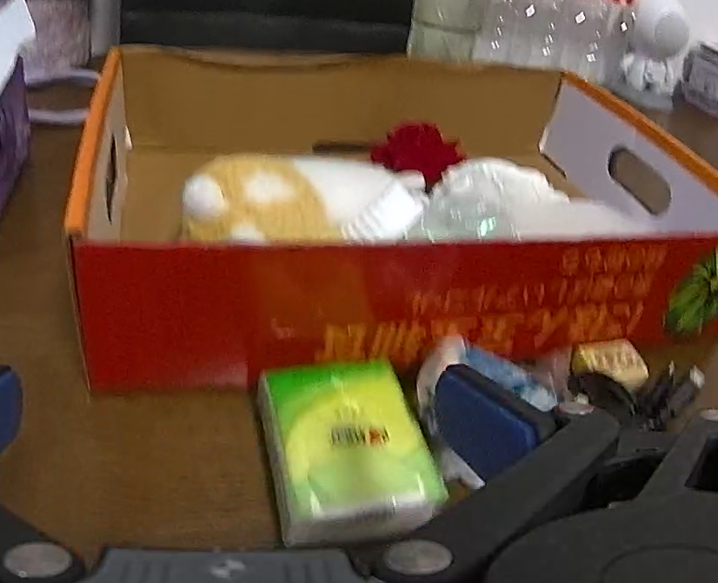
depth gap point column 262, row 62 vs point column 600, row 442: 30 centimetres
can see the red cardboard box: yep
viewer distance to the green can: no green can visible
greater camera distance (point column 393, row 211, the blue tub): no blue tub in view
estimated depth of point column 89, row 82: 48 centimetres
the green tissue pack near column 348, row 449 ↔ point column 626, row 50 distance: 67 centimetres
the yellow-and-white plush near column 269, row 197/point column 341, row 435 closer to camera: point column 341, row 435
